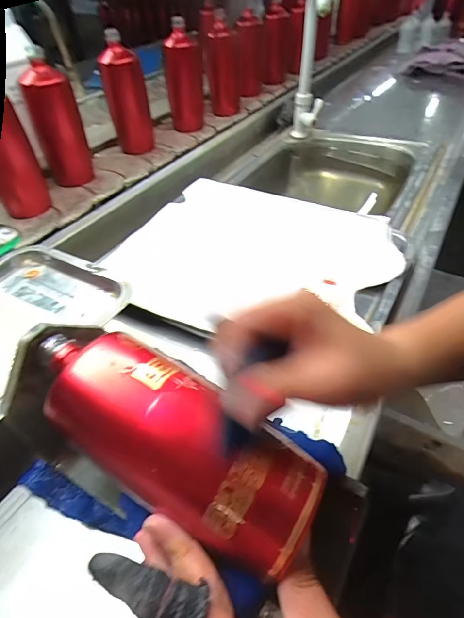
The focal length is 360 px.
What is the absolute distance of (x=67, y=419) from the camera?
22.8cm

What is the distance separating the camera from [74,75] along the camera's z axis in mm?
1191

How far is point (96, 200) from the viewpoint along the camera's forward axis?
2.046ft

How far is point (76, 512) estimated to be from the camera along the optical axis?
290 mm

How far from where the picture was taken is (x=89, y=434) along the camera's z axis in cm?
22.5

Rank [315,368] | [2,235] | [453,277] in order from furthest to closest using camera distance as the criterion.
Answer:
1. [453,277]
2. [2,235]
3. [315,368]

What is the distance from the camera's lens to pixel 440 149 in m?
0.77

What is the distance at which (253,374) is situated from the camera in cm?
19.2

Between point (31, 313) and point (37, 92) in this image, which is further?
point (37, 92)

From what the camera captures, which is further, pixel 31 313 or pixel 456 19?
pixel 456 19

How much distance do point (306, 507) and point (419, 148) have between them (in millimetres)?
811

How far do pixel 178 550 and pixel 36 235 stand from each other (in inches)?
19.51

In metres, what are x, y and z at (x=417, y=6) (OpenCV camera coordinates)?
(0.930, -1.518, 1.819)

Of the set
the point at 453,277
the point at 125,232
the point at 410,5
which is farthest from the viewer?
the point at 410,5

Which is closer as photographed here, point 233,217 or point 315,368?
point 315,368

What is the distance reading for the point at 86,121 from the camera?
101.4cm

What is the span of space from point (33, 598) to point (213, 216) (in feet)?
1.81

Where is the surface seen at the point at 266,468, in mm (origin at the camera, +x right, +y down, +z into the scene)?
(19, 89, 202)

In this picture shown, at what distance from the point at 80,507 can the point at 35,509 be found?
4.2 cm

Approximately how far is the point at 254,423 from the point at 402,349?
0.11m

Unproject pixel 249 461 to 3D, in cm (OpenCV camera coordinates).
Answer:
(1.0, 8.5, 20.1)

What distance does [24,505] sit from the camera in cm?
30.1

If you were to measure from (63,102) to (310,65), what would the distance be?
2.975 feet
